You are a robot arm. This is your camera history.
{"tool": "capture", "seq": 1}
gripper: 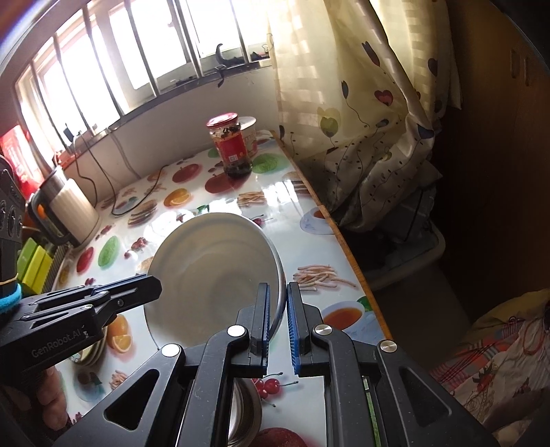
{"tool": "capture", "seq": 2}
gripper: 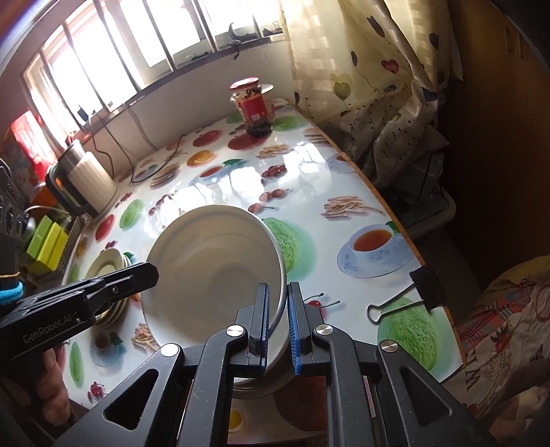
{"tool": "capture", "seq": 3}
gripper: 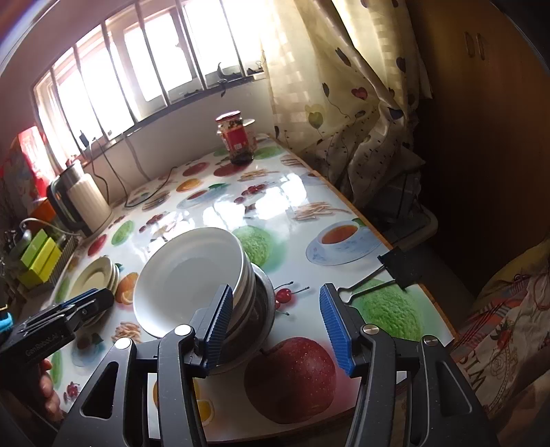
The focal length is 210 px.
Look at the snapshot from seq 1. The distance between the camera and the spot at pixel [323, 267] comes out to 0.268 meters.
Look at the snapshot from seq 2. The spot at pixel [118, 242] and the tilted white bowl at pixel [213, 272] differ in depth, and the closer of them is the tilted white bowl at pixel [213, 272].
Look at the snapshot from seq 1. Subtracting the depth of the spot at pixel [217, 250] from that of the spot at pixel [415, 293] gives 0.639 meters.
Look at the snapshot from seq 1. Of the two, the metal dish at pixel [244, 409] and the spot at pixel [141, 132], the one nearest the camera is the metal dish at pixel [244, 409].
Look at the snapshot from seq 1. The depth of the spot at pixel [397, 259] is 0.580 meters.
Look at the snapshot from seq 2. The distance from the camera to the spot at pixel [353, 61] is 0.372 meters.
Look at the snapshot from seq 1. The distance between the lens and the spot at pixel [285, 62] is 0.382 meters.
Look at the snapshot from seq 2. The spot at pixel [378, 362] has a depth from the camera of 0.060 meters.
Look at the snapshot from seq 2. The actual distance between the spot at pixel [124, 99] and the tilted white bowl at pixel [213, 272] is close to 0.726 meters.
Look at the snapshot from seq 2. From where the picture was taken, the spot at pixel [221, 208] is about 0.145 meters away.
